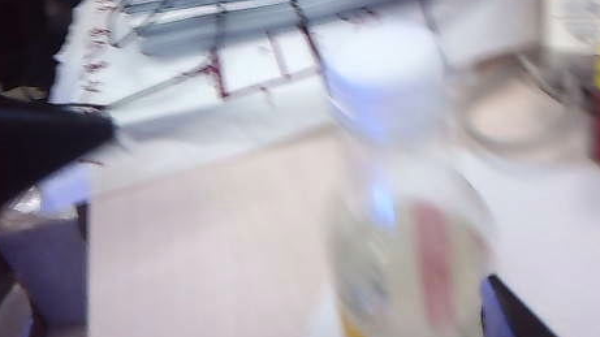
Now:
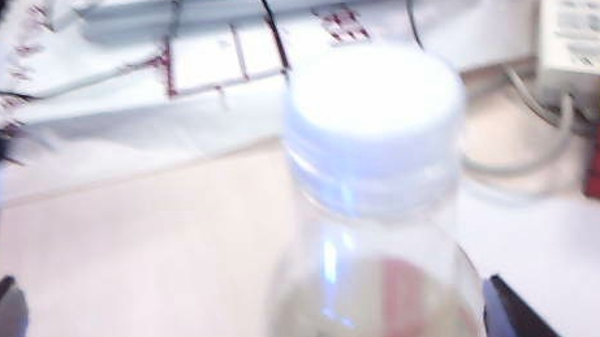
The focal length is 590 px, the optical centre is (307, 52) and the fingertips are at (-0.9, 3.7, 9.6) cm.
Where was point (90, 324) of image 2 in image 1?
[179, 290]
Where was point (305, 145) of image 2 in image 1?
[346, 97]
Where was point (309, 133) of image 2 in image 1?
[348, 88]
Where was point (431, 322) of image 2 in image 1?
[448, 231]
